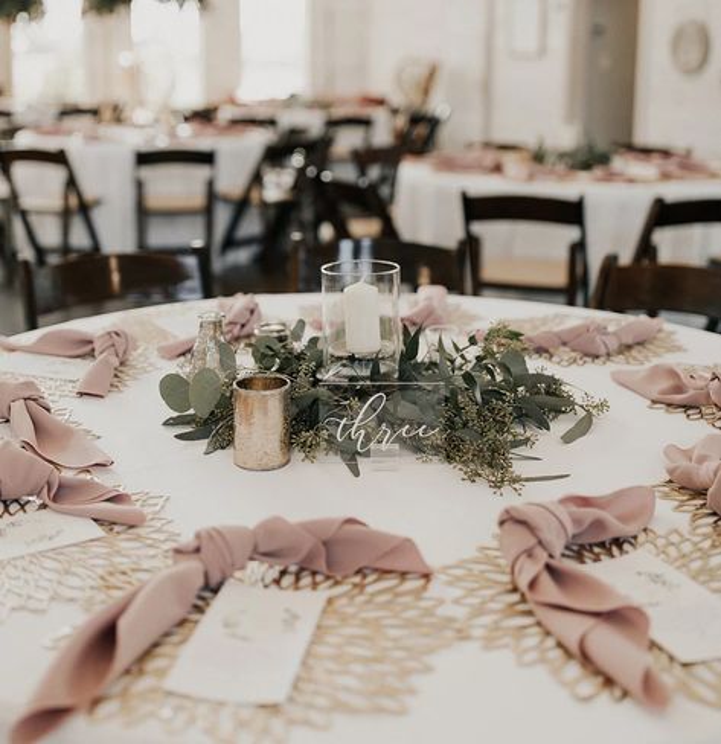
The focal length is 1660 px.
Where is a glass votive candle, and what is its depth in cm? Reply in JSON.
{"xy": [360, 317], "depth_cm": 181.2}
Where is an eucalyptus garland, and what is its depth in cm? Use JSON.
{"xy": [456, 418], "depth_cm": 175.0}
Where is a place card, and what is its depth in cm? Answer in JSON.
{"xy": [247, 645], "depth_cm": 140.0}
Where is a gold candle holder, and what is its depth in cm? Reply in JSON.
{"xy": [261, 421], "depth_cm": 171.7}
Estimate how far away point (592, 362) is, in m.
2.164
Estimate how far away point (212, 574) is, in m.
1.478
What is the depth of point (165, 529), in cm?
160.4
